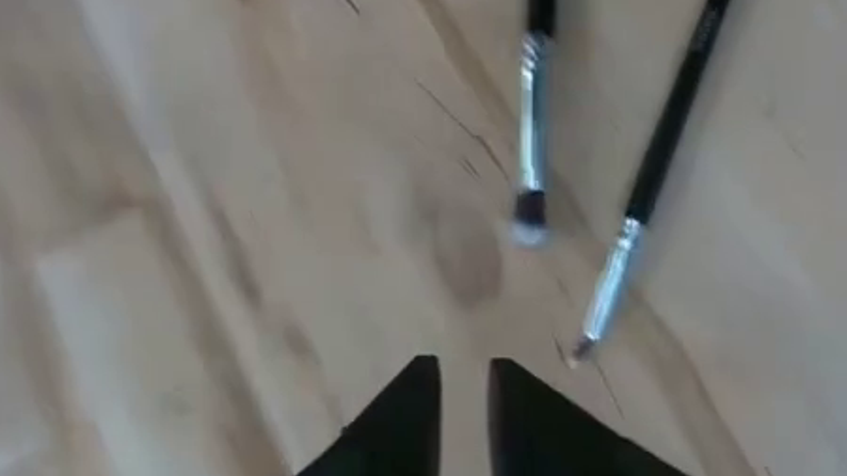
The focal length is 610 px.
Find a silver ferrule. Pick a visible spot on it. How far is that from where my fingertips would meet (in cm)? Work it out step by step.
Where the fingertips would meet: at (474, 390), depth ≈ 11.0 cm
Silver ferrule: at (608, 290), depth ≈ 14.9 cm
Ahead = object depth − fingertip depth = 14.9 − 11.0 = 3.9 cm
Right of the fingertips ≈ 3.7 cm
Down from the fingertips ≈ -1.7 cm
Distance = √(ahead² + right² + down²) = √(3.9² + 3.7² + (-1.7)²) = 5.6 cm
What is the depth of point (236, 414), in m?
0.160
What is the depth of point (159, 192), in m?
0.176
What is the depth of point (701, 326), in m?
0.144
